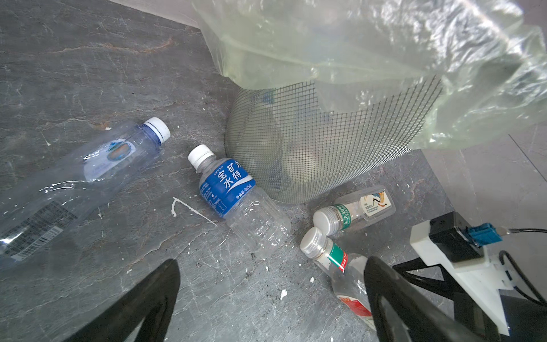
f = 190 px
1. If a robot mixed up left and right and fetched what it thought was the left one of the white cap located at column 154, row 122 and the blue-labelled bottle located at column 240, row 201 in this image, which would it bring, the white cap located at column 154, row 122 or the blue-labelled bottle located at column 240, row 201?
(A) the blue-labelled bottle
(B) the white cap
A
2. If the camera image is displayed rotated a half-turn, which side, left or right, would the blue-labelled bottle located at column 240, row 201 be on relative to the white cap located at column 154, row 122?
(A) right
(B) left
B
